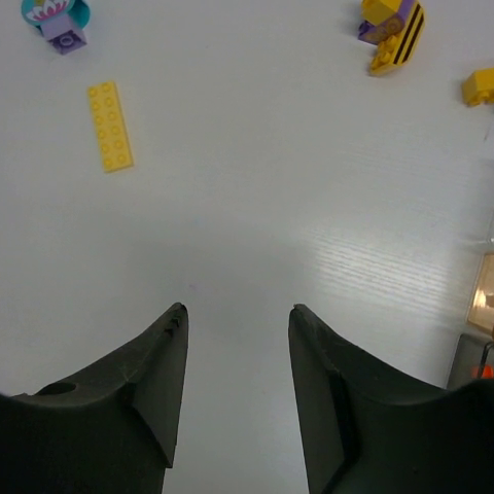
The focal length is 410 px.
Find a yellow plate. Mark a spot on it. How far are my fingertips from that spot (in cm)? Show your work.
Where the fingertips would meet: pixel (237, 313), depth ≈ 14.9 cm
Yellow plate: pixel (111, 126), depth ≈ 43.0 cm
Forward = object depth − fingertip depth = 43.0 − 14.9 = 28.1 cm
Right of the fingertips ≈ -13.8 cm
Down from the fingertips ≈ -15.5 cm
Distance = √(forward² + right² + down²) = √(28.1² + (-13.8)² + (-15.5)²) = 34.9 cm
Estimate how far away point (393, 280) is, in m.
0.40
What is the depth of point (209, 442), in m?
0.41
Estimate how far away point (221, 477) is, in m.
0.41
